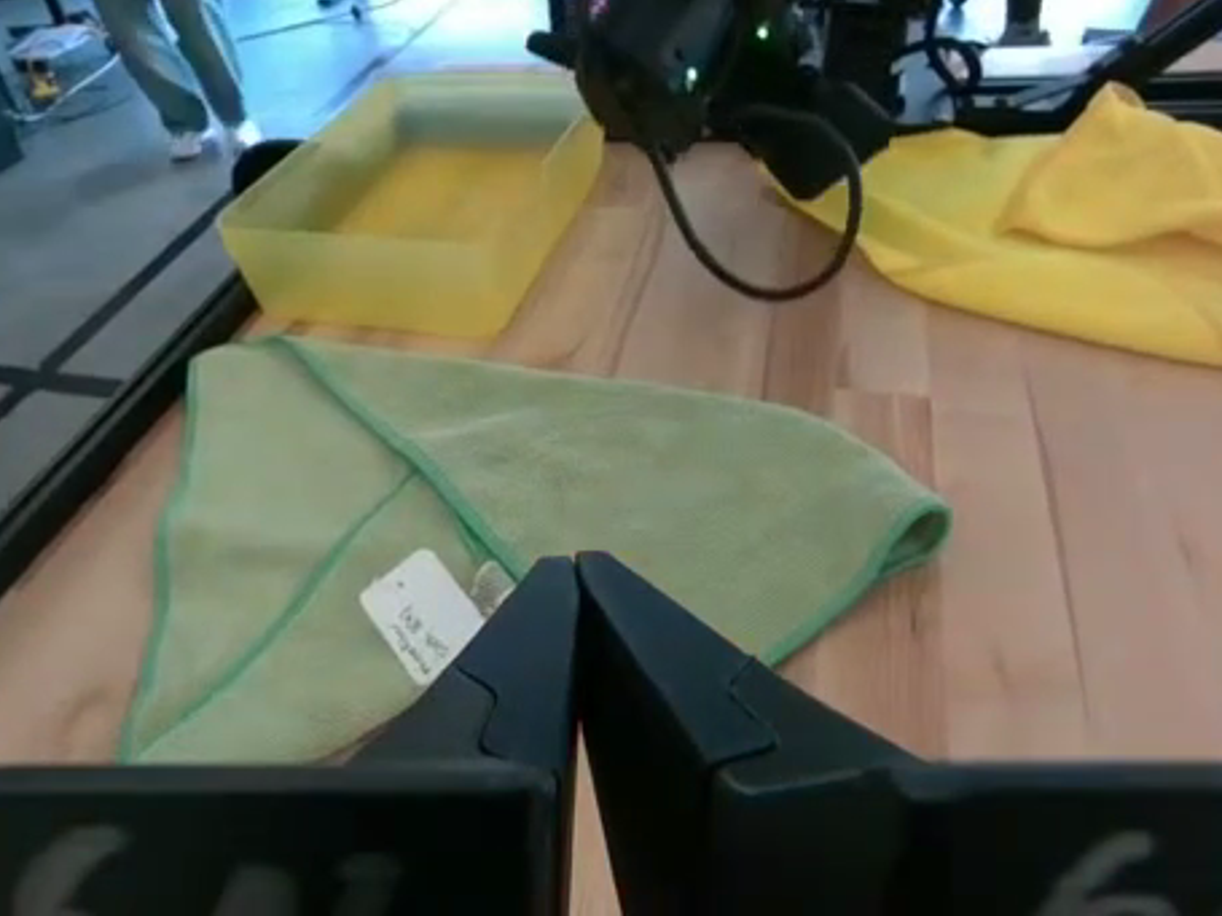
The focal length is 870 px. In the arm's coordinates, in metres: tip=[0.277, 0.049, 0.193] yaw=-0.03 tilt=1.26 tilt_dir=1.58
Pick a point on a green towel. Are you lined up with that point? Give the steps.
Green towel: at (508, 511)
Spot straight below the gripper: below the picture
Error right in the picture ~ -0.021 m
Error up in the picture ~ 0.211 m
Picture right, in the arm's axes = (cos(yaw), sin(yaw)) = (cos(-0.03), sin(-0.03)) = (1.000, -0.030)
Picture up, in the arm's axes = (-sin(yaw), cos(yaw)) = (0.030, 1.000)
Move = error right * picture right + error up * picture up = -0.021 * (1.000, -0.030) + 0.211 * (0.030, 1.000) = (-0.015, 0.212) m
Goal = tip + move = (0.277, 0.049) + (-0.015, 0.212) = (0.262, 0.261) m
Length of the move = sqrt((-0.015)**2 + 0.212**2) = 0.213 m
Lined up (within 0.02 m)? 0.213 >= 0.02, so no
